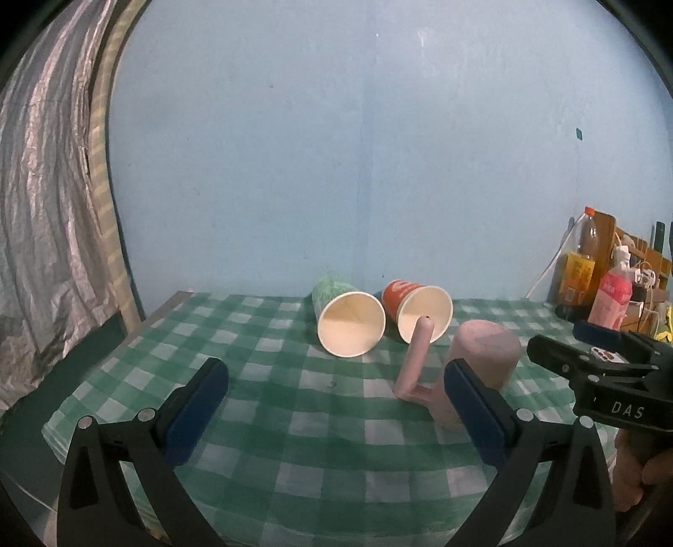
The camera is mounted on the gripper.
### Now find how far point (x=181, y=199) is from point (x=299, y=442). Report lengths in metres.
0.447 m

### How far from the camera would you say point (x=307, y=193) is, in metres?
0.417 m

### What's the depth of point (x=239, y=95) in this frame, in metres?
0.344 m

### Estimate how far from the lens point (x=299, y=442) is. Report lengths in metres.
0.193 m

